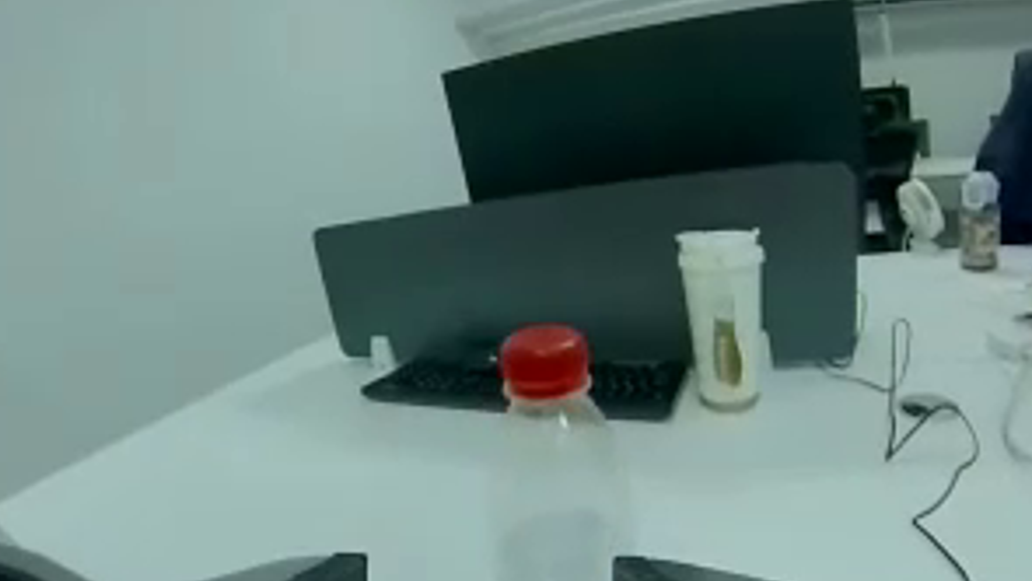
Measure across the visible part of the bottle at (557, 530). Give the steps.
Actual size ≈ 4.9 cm
Opposite edges: (495, 530), (624, 530)
Apparent size = 624 - 495 = 129 px
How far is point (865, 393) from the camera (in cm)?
52.1
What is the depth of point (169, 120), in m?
1.458
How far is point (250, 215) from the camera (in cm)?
172.5
